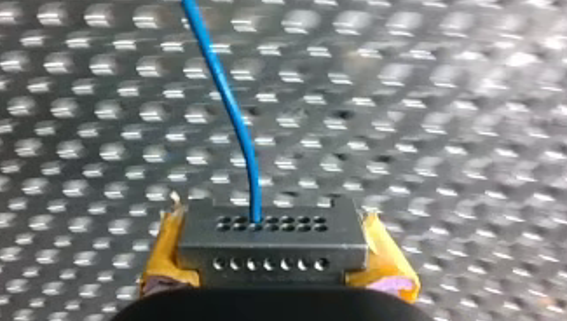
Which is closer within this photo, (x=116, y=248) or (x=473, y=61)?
(x=473, y=61)

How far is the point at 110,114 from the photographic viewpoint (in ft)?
0.75

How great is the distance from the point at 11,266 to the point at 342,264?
0.703ft

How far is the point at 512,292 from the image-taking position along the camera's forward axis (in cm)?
25.3

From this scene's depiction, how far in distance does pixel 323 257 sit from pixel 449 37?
0.395 feet

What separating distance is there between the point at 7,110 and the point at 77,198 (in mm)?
50

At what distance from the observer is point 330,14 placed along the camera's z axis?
0.668 feet

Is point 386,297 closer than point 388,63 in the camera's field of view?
Yes

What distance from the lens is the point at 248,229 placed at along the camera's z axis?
128 mm

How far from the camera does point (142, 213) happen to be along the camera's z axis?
9.84 inches

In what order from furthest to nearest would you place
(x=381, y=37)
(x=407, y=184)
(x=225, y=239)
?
(x=407, y=184)
(x=381, y=37)
(x=225, y=239)

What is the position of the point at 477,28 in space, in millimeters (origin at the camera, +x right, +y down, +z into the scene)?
(73, -50, 202)

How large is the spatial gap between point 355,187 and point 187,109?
0.08 m

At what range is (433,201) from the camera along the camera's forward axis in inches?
9.26

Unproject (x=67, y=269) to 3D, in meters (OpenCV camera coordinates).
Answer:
(-0.112, 0.057, 0.270)

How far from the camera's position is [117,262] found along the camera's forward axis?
0.26 m

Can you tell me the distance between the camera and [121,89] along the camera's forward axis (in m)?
0.22

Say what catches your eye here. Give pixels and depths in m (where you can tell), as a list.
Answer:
- perforated table (457,109): 0.216 m
- blue cable (220,82)
- grey connector (273,239): 0.123 m
